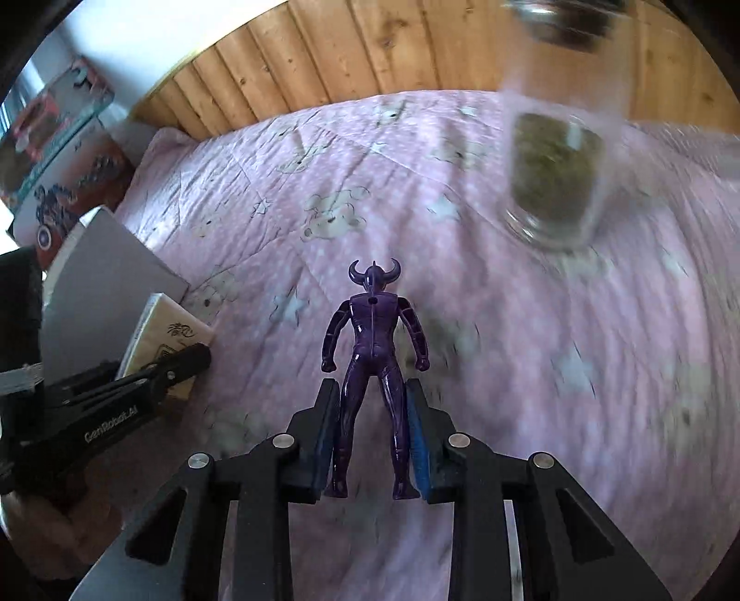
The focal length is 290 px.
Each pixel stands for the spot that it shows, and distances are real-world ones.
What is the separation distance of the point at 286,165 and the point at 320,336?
0.750ft

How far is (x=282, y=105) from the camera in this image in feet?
1.291

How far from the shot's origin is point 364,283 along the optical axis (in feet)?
0.490

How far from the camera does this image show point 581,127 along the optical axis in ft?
0.286

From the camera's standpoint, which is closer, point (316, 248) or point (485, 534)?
point (485, 534)

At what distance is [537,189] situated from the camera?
13.2 cm

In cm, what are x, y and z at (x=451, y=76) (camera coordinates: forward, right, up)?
(26.5, 10.7, 31.1)

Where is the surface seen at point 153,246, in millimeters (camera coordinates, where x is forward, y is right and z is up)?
(315, -311, 97)

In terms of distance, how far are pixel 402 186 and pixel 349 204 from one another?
1.75 inches

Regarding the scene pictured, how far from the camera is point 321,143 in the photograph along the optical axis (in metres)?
0.288

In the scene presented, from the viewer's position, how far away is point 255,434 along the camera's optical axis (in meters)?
0.143

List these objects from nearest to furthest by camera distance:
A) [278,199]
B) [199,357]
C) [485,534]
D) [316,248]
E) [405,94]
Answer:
[485,534], [199,357], [316,248], [278,199], [405,94]

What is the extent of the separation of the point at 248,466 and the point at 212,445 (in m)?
0.117

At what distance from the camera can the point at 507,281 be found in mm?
145

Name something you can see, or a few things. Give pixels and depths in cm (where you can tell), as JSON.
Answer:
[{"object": "box", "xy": [107, 287]}, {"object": "tissue pack", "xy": [169, 342], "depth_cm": 15.1}]

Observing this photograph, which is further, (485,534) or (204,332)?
(204,332)

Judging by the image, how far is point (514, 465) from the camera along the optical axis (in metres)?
0.066

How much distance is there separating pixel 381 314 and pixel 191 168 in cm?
55.9
